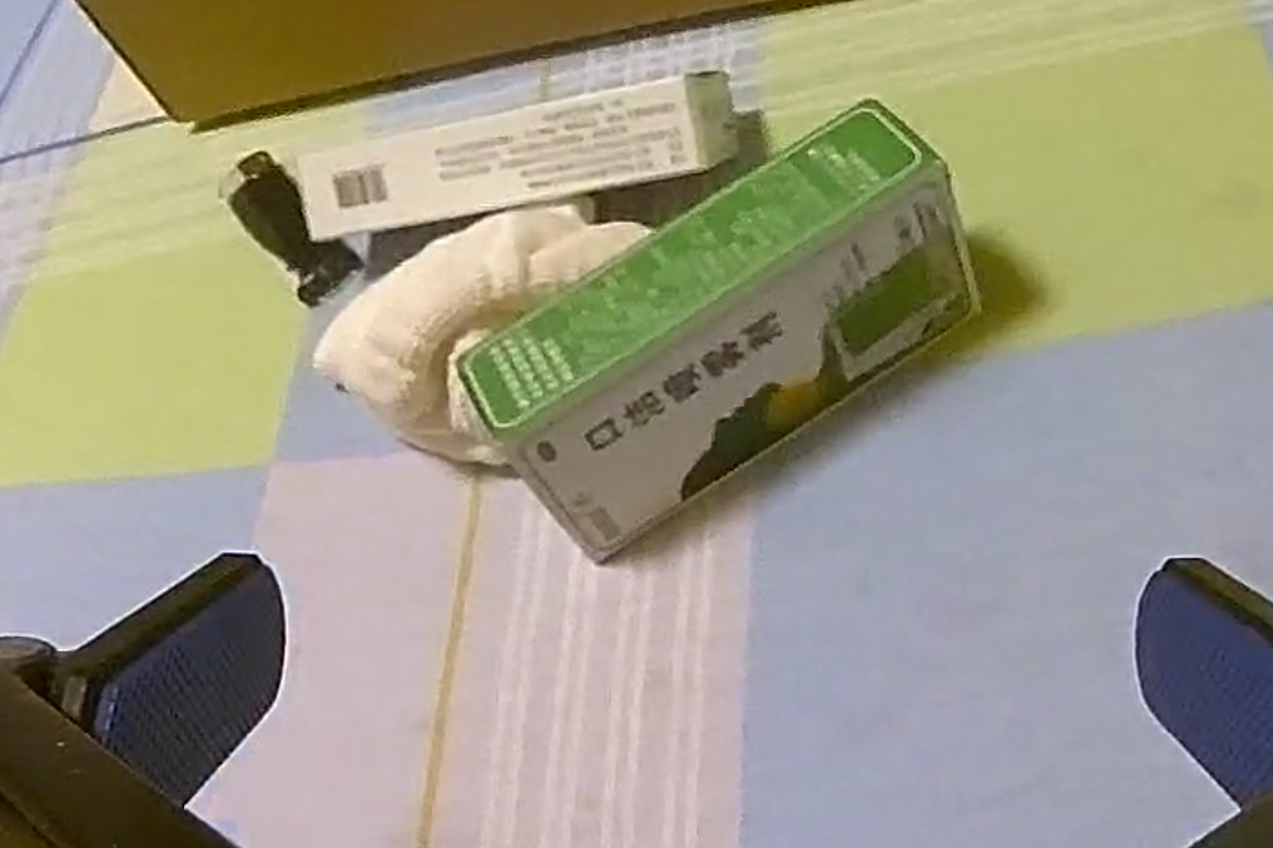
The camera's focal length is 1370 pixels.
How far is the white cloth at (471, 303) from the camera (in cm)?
34.9
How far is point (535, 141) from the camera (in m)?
0.38
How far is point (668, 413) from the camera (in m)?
0.30
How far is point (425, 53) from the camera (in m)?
0.46
